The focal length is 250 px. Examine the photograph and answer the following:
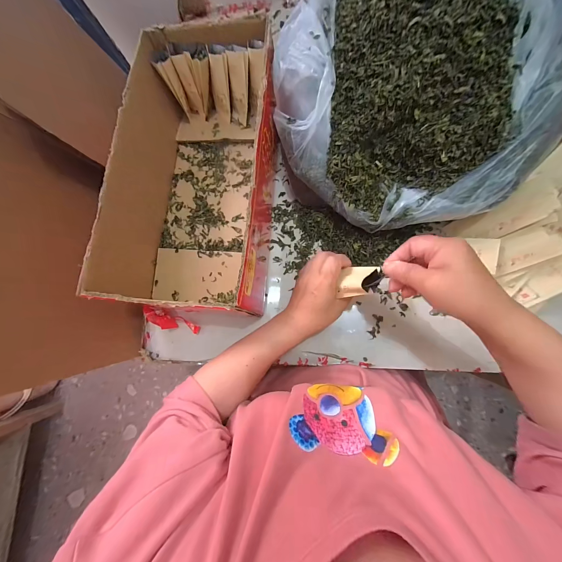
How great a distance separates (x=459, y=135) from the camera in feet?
0.987

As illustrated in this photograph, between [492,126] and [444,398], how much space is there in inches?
38.14

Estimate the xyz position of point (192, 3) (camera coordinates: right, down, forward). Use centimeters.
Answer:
(-21.0, -65.8, 58.7)

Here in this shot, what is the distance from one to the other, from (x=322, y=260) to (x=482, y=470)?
265 millimetres

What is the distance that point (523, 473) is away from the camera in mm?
254

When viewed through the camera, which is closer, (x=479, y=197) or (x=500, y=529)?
(x=500, y=529)

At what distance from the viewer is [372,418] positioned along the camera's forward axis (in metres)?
0.275

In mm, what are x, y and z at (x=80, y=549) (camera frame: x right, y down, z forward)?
(-139, 186, 171)

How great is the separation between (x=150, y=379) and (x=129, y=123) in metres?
1.056

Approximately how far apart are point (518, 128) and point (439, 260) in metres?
0.228

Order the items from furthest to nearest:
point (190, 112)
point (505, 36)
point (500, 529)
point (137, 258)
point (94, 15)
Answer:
1. point (94, 15)
2. point (190, 112)
3. point (137, 258)
4. point (505, 36)
5. point (500, 529)

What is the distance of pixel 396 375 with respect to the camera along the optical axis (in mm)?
388

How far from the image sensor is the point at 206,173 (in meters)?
0.495

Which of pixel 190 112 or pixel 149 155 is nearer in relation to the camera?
pixel 149 155

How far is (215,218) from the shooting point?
1.549ft

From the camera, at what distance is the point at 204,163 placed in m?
0.501

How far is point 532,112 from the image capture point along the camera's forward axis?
0.967 feet

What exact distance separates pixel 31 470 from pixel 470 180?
1.785m

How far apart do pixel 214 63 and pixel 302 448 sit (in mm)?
575

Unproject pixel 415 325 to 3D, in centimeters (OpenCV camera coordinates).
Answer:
(21.3, 7.1, 39.2)

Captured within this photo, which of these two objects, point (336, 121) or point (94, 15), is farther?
point (94, 15)

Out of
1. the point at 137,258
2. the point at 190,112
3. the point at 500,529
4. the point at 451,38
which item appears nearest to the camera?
the point at 500,529

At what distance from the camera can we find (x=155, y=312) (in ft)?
1.430
